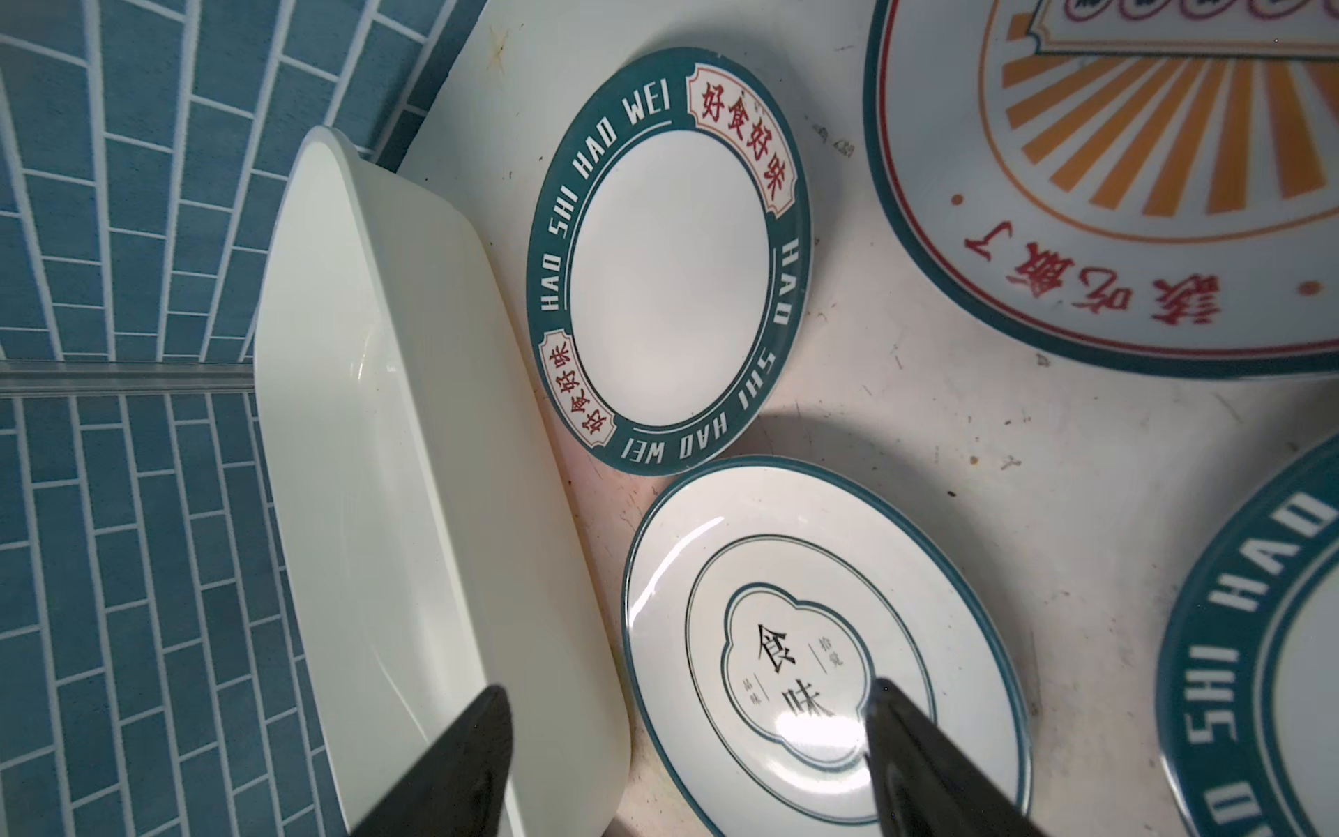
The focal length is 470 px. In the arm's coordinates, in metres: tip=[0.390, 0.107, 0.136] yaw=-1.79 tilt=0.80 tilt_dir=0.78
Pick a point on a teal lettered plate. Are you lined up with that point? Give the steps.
Teal lettered plate: pixel (667, 268)
Where the gripper would land, going straight down: (870, 558)
Gap right in the picture ~ -0.105 m
Gap up in the picture ~ 0.121 m
Picture right, in the arm's axes = (cos(yaw), sin(yaw)) = (cos(-1.79), sin(-1.79)) = (-0.217, -0.976)
Picture up, in the arm's axes = (-sin(yaw), cos(yaw)) = (0.976, -0.217)
Move = gap right * picture right + gap up * picture up = -0.105 * (-0.217, -0.976) + 0.121 * (0.976, -0.217) = (0.141, 0.076) m
New position = tip + move = (0.390, 0.107) + (0.141, 0.076) = (0.531, 0.183) m
Distance to move = sqrt(0.141**2 + 0.076**2) = 0.160 m
Lined up (within 0.02 m)? 0.160 >= 0.02, so no
